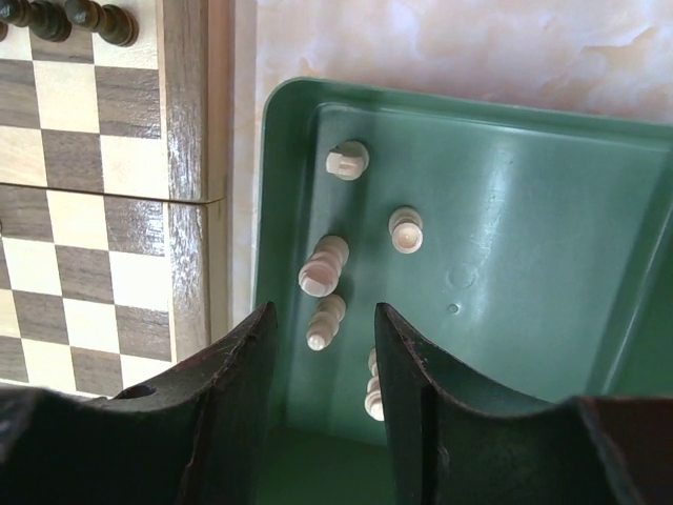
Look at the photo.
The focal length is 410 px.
[INFO] the dark pawn seen at <110, 21> lateral offset from the fingertips: left 3.4 inches
[INFO] hand lateral shift for the green tray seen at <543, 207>: right 4.1 inches
[INFO] the green tray forward distance from tips along the gripper's pointing direction: 2.5 inches
[INFO] forward reach from the gripper tips to the dark pawn seen at <110, 21>: 3.8 inches
